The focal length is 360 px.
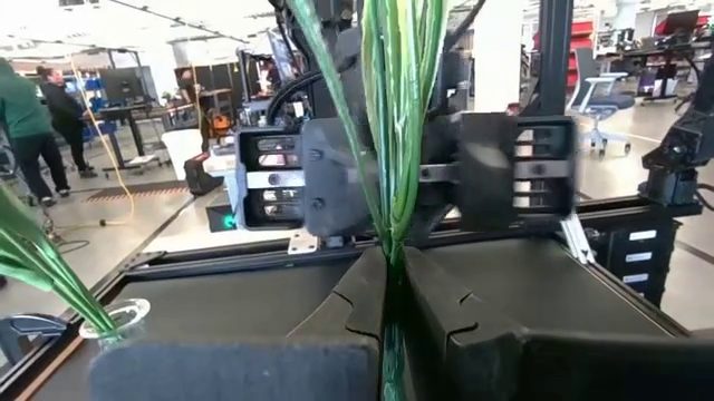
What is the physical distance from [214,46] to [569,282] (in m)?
4.702

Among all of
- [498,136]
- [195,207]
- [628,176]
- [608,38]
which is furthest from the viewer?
[608,38]

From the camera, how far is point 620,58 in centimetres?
408.2

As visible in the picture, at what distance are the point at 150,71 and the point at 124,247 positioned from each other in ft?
8.274

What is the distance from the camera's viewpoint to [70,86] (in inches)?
167.97

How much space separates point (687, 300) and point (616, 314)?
181.7 cm

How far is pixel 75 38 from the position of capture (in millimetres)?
3929

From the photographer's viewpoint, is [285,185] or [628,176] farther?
[628,176]

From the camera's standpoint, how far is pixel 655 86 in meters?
4.184

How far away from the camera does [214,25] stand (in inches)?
155.90

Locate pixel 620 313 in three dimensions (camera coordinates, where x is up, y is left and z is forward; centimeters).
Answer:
(-12.8, -30.3, 41.4)

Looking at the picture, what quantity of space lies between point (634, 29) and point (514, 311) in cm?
511.4

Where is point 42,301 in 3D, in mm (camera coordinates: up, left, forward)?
(-625, 2021, 2284)

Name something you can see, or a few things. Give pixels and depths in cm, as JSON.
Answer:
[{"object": "table", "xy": [125, 113], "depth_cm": 443.2}]

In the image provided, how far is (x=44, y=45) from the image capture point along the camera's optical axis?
12.749 feet

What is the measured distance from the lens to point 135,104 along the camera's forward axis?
443.9 centimetres

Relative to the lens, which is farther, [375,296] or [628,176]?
[628,176]

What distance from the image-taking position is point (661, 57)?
4094 mm
